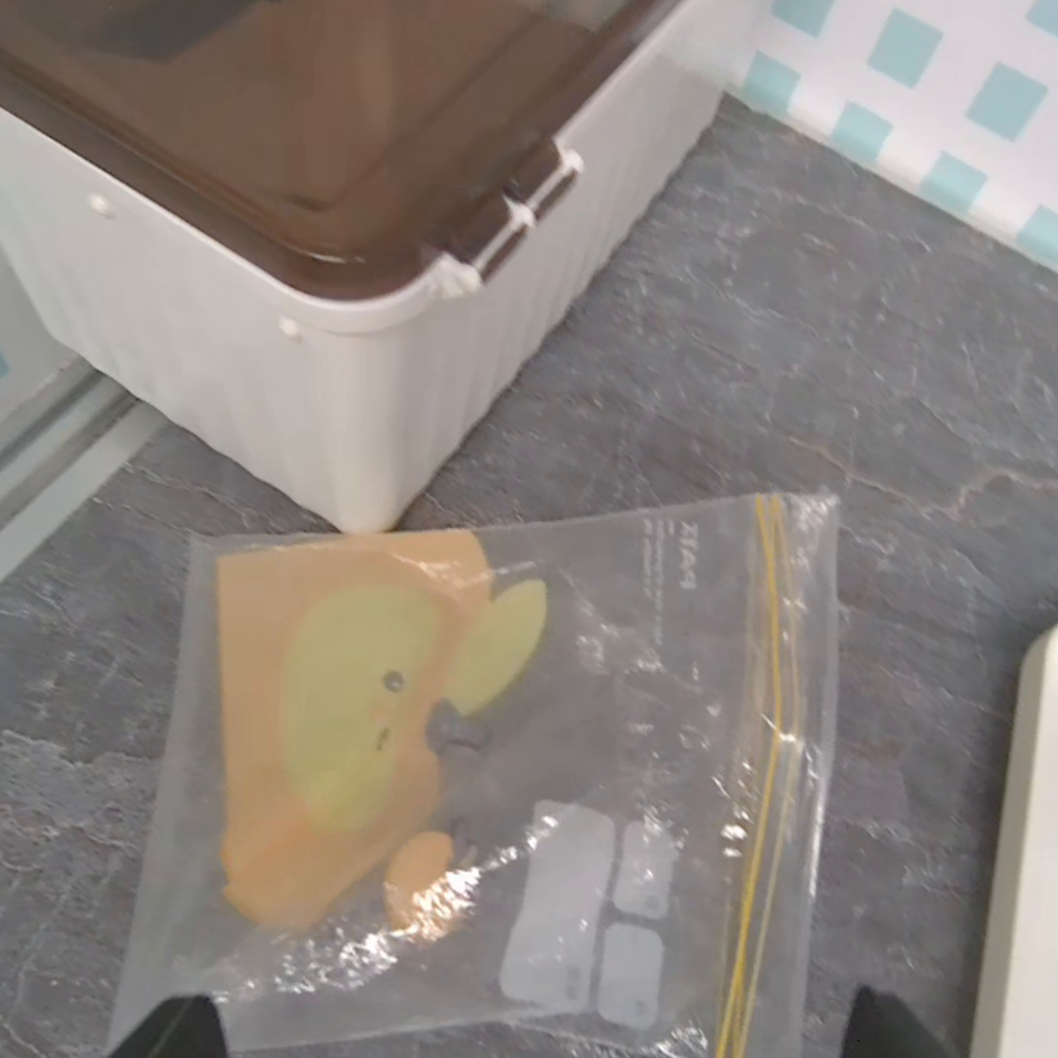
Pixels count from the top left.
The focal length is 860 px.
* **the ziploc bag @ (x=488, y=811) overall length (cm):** 22.2
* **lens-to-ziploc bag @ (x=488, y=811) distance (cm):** 28.6
